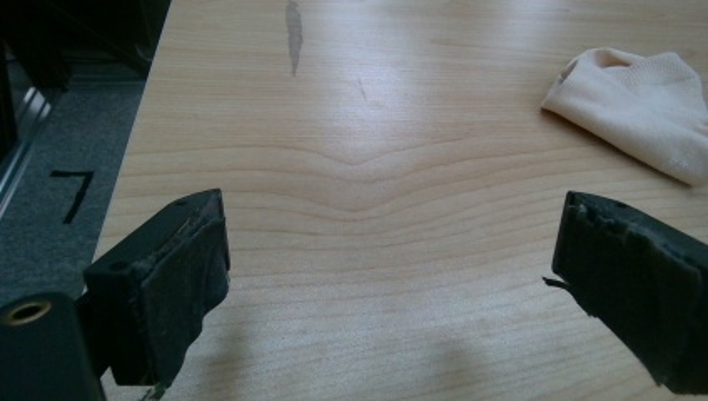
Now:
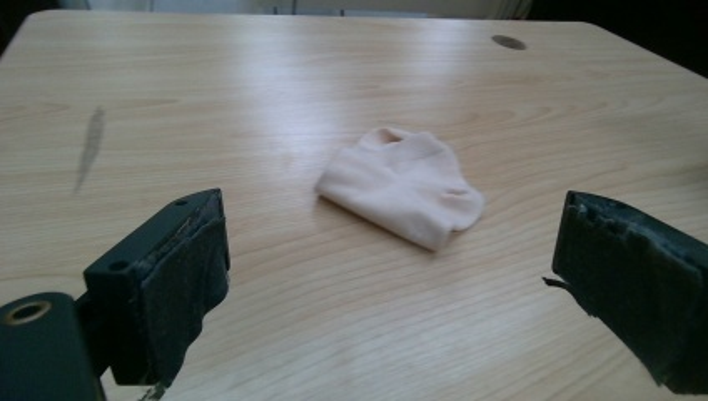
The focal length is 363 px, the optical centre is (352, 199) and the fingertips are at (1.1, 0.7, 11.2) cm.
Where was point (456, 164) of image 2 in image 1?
[701, 96]
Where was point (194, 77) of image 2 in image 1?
out of view
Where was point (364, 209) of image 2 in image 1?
[611, 129]
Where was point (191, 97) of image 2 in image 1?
out of view
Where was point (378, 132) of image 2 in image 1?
[595, 54]
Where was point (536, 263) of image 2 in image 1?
out of view
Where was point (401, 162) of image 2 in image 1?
[641, 86]
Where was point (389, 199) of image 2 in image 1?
[644, 120]
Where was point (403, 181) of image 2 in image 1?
[649, 105]
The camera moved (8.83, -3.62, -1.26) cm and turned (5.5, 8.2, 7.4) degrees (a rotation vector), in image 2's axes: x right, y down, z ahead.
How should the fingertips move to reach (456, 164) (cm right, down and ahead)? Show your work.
In image 1: (701, 96)
Lens distortion: small
Corrected for the turn = (701, 96) rotated by (-5.5, -8.2, -7.4) degrees = (594, 107)
Parallax in x = 594 - 456 = 138 px
Pixels from centre = 594 - 352 = 242 px
Depth = (focal length · move right - pixels from centre · move ahead) / parallax = (363 · 8.83 - 242 · (-1.26)) / 138 = (3205.29 - (-304.92)) / 138 = 3510.21 / 138 = 25.4 cm
Right of the camera = (x - centre x) · depth / focal length = (456 - 352) · 25.4 / 363 = 7.3 cm
Down from the camera = (y - centre y) · depth / focal length = (164 - 199) · 25.4 / 363 = -2.4 cm
Offset = (right, down, depth) - fingertips = (7.3, -2.4, 25.4) - (1.1, 0.7, 11.2) = (6.2, -3.1, 14.2) cm
Would closing now pinch that exact spot? no
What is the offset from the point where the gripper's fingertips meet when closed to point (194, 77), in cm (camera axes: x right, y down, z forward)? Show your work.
In image 1: out of view, so can't triangulate
Depth ≈ 30.2 cm
Right of the camera = (x - centre x) · depth / focal length = (194 - 352) · 30.2 / 363 = -13.1 cm
Down from the camera = (y - centre y) · depth / focal length = (77 - 199) · 30.2 / 363 = -10.1 cm
Offset = (right, down, depth) - fingertips = (-13.1, -10.1, 30.2) - (1.1, 0.7, 11.2) = (-14.2, -10.8, 19.0) cm
Would closing now pinch that exact spot? no
